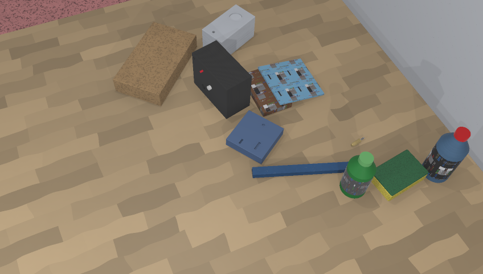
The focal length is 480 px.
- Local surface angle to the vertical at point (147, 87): 89 deg
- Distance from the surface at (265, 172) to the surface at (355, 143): 23.6 centimeters
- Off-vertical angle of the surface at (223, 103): 0 deg
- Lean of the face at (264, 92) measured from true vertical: 90 deg
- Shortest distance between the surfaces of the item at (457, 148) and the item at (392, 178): 0.6 centimeters
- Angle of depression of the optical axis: 56 deg
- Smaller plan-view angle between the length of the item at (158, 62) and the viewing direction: 18 deg
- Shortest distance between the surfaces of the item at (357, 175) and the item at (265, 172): 0.7 centimeters
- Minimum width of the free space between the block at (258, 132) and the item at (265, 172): 1.4 centimeters
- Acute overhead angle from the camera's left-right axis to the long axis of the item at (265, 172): 5 deg
